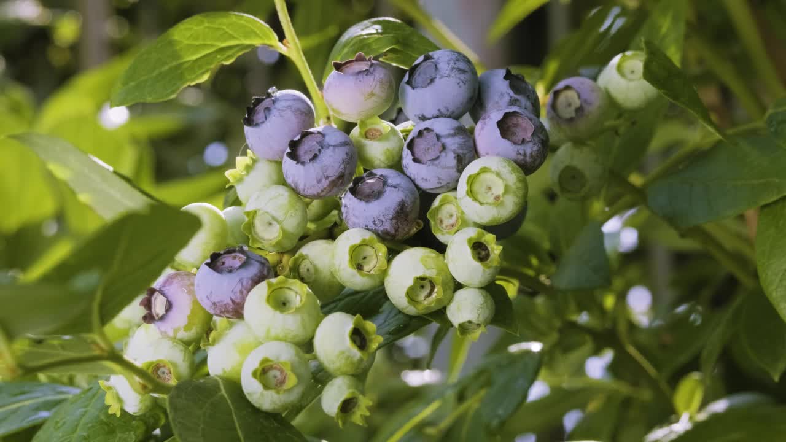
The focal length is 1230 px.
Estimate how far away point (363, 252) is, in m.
0.229
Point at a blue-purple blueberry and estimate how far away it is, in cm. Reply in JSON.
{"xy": [382, 204], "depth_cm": 22.7}
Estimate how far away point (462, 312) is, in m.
0.228
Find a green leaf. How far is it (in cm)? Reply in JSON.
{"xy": [190, 56], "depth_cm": 27.0}
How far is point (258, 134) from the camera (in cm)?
24.0
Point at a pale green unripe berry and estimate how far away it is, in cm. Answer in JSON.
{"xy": [282, 310], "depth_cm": 22.3}
